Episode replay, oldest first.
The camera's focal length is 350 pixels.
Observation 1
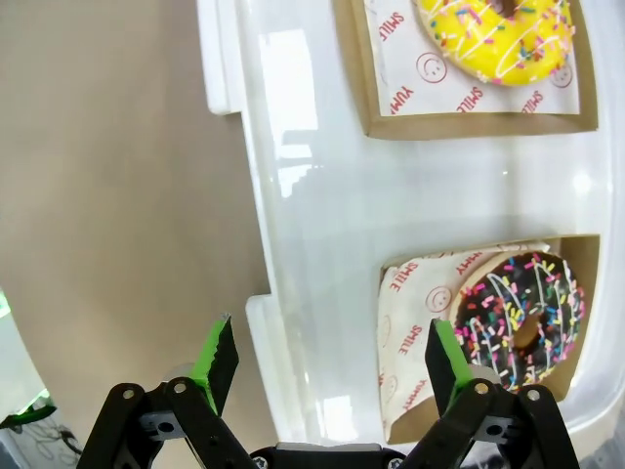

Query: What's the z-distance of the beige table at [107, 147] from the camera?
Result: 19.3 cm
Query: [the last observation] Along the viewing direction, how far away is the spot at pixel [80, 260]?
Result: 21.4 cm
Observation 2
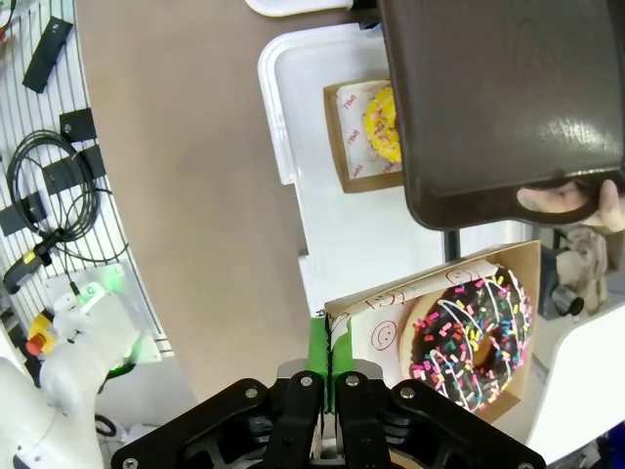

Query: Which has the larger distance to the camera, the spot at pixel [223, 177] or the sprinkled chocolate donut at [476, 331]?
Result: the spot at pixel [223, 177]
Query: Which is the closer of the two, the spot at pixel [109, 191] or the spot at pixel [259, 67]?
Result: the spot at pixel [259, 67]
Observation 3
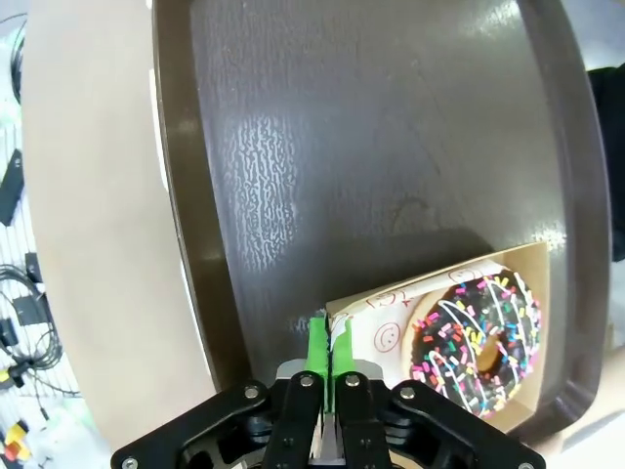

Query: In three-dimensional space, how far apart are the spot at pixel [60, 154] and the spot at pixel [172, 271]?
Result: 23.6 cm
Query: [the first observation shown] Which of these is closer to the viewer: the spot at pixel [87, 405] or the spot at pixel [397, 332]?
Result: the spot at pixel [397, 332]
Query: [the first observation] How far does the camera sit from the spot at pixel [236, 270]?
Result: 21.2 cm
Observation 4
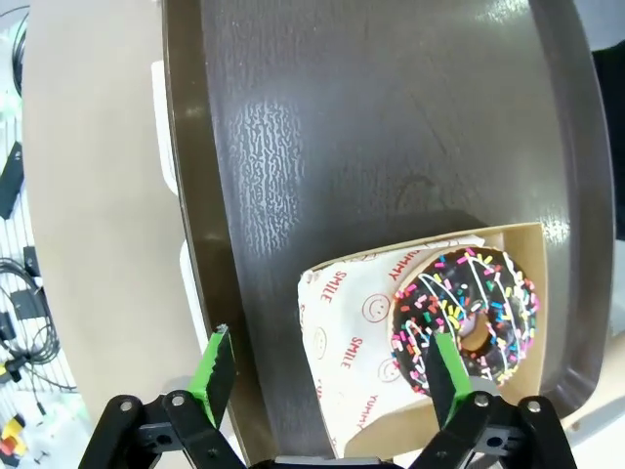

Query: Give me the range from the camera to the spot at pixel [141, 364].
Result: 42.9 cm
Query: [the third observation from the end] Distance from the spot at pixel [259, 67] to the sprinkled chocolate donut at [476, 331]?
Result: 35.6 cm
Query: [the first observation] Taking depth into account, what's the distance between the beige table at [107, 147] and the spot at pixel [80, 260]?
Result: 8.4 cm
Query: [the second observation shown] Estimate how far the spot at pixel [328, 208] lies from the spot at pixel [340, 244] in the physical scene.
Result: 5.3 cm
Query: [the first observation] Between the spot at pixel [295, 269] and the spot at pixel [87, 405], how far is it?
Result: 24.7 cm
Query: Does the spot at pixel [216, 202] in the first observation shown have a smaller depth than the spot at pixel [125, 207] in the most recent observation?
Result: yep
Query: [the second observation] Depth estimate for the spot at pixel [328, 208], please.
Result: 45.7 cm
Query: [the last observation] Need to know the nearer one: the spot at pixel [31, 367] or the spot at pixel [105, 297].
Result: the spot at pixel [105, 297]
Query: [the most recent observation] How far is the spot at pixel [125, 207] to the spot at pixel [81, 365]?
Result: 25.3 cm
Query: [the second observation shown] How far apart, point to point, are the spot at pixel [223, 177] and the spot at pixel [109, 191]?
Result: 29.4 cm
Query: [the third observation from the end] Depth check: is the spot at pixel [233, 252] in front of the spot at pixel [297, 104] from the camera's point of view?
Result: nope
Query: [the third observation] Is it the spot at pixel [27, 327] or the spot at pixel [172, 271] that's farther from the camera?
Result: the spot at pixel [27, 327]
